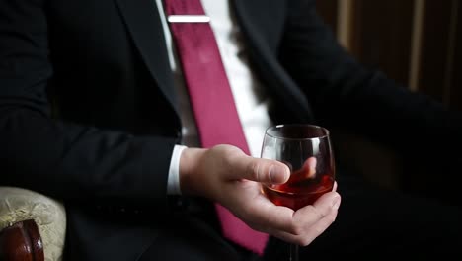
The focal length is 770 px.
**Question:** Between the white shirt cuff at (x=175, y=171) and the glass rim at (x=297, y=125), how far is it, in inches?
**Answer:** 5.9 inches.

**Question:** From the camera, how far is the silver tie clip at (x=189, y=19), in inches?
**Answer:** 37.9 inches.

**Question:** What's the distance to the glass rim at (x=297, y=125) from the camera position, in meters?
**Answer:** 0.840 meters.

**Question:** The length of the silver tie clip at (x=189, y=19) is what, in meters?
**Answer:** 0.053 meters.

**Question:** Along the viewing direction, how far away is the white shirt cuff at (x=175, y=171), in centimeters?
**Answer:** 87.2 centimeters.

